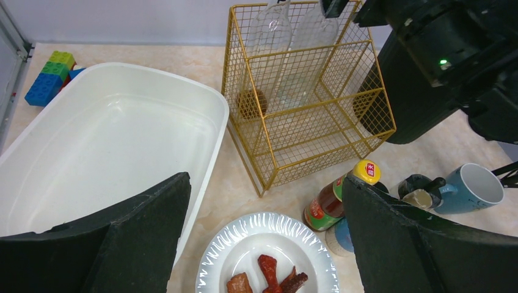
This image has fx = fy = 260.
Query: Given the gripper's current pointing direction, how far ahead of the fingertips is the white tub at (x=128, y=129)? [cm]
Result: 26.8 centimeters
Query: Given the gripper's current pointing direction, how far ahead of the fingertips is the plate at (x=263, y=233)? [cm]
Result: 8.4 centimeters
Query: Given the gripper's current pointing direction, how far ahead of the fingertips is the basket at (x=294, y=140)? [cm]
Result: 29.9 centimeters
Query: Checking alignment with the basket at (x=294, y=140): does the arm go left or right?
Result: Right
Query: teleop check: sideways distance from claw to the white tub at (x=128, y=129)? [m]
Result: 0.259 meters to the left
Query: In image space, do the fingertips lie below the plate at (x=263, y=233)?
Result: No
